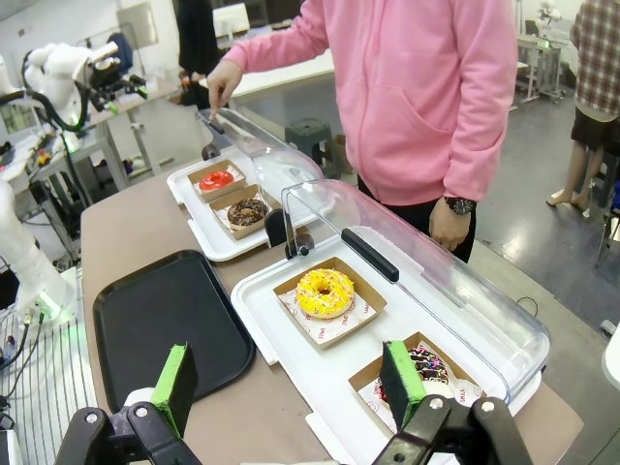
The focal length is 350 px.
Input: How far away does the black tray at (x=165, y=320) sit from the point where this was shot (inches)?
Output: Approx. 23.5in.
Input: How far away from the viewer does the spot at (x=352, y=408) sit (inches)?
Output: Approx. 16.9in.
Input: How far is the black tray at (x=165, y=320) located from the spot at (x=93, y=217) (inches)?
Output: Approx. 21.6in.
